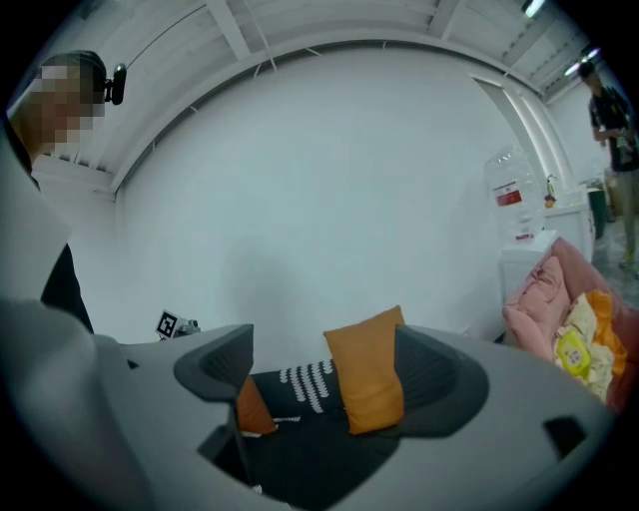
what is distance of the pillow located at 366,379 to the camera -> 51 cm.
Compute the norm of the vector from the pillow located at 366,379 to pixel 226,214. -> 107 cm.
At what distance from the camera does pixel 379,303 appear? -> 69 cm.
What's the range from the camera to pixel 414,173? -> 65 cm.
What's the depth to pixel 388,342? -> 57 cm.
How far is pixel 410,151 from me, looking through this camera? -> 65 cm.
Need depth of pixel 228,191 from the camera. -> 74 cm.
